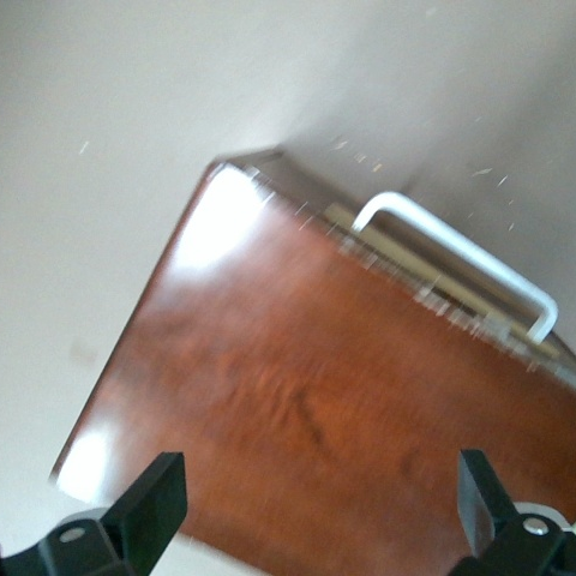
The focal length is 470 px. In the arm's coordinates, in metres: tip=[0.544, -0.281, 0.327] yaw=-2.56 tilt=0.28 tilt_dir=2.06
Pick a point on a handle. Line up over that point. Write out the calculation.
Handle: at (393, 203)
Where the gripper would land: (341, 318)
Gap right in the image ≈ 0.034 m
Gap up in the image ≈ 0.060 m
Image right, in the arm's axes = (cos(yaw), sin(yaw)) = (cos(-2.56), sin(-2.56)) = (-0.836, -0.549)
Image up, in the arm's axes = (-sin(yaw), cos(yaw)) = (0.549, -0.836)
Move = gap right × image right + gap up × image up = 0.034 × (-0.836, -0.549) + 0.060 × (0.549, -0.836) = (0.005, -0.069) m
Goal = tip + move = (0.544, -0.281) + (0.005, -0.069) = (0.549, -0.350) m
Length of the move = √(0.005² + (-0.069)²) = 0.069 m
Already lined up (within 0.02 m)? 0.069 ≥ 0.02, so no
